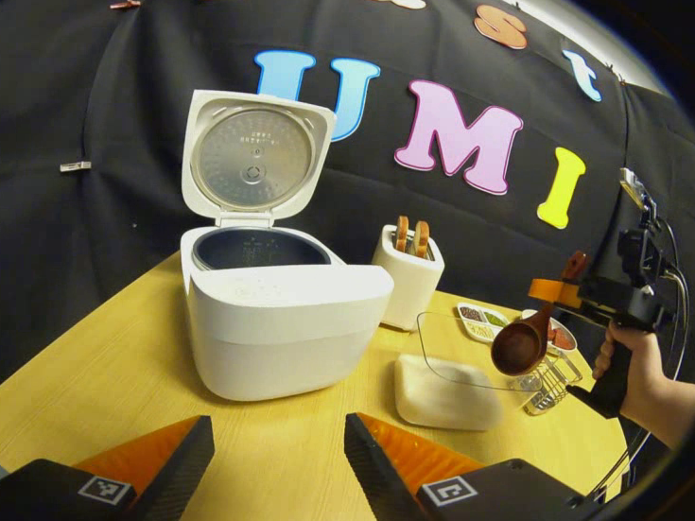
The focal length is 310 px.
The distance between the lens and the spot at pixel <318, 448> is 29 cm.
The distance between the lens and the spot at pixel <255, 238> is 50 cm.
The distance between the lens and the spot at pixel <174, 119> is 64 cm.
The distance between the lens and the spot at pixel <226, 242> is 47 cm.
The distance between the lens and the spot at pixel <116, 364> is 30 cm.
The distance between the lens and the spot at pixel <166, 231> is 76 cm.
